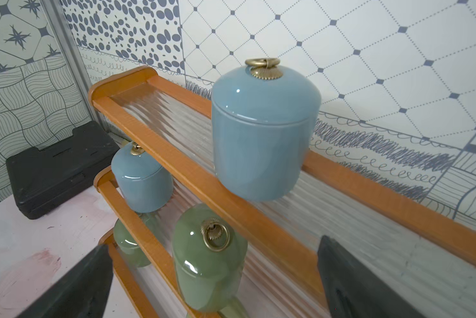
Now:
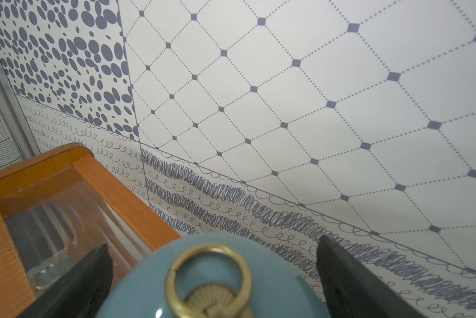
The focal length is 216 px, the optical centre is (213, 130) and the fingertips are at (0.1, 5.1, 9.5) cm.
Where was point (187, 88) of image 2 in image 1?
[226, 22]
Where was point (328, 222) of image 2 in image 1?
[329, 118]
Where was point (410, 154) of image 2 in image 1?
[387, 54]
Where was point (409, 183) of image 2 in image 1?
[386, 77]
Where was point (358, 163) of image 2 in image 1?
[351, 66]
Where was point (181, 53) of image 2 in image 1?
out of view
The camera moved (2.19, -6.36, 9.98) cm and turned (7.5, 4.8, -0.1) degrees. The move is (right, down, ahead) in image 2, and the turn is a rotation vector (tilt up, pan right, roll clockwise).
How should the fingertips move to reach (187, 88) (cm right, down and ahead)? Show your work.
In image 1: (226, 22)
Lens distortion: small, but non-square pixels can throw off triangulation
Depth by eye ≈ 24.7 cm
Right of the camera ≈ -3.0 cm
Down from the camera ≈ -4.5 cm
From the fingertips = (right, down, depth) − fingertips = (-3.0, -4.5, 24.7) − (0.1, 5.1, 9.5) = (-3.1, -9.6, 15.2) cm
If I closed now, would that point be between the fingertips? no
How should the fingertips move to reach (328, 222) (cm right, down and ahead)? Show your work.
In image 1: (329, 118)
Lens distortion: small, but non-square pixels can throw off triangulation
Depth by eye ≈ 22.7 cm
Right of the camera ≈ 12.1 cm
Down from the camera ≈ 9.0 cm
From the fingertips = (right, down, depth) − fingertips = (12.1, 9.0, 22.7) − (0.1, 5.1, 9.5) = (12.0, 3.9, 13.2) cm
If I closed now, would that point be between the fingertips? no
